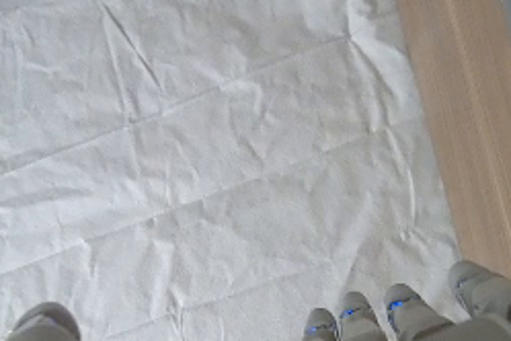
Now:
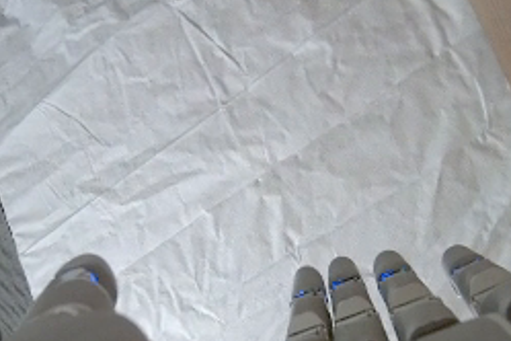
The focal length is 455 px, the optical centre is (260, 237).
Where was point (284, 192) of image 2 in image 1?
[178, 241]
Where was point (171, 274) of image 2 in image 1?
[26, 305]
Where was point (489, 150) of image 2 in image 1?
[410, 251]
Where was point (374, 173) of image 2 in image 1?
[283, 245]
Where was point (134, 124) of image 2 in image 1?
[23, 117]
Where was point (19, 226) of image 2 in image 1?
out of view
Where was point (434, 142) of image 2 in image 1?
[353, 227]
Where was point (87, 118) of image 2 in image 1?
out of view
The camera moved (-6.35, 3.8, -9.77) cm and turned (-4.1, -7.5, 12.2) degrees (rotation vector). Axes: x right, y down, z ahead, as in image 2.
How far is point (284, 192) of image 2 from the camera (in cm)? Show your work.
In image 1: (178, 241)
Lens distortion: small
With the camera's turn undone = (178, 241) rotated by (4.1, 7.5, -12.2) degrees = (237, 220)
Parallax in x = 237 − 284 = -47 px
Pixels from centre = 237 − 260 = -23 px
Depth = (focal length × move right − pixels from centre × move ahead) ÷ parallax = (455 × (-6.35) − (-23) × (-9.77)) ÷ (-47) = (-2889.25 − 224.71) ÷ (-47) = -3113.96 ÷ (-47) = 66.3 cm
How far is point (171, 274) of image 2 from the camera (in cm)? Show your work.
In image 1: (26, 305)
Lens distortion: small, but non-square pixels can throw off triangulation
Estimated depth ≈ 73.7 cm
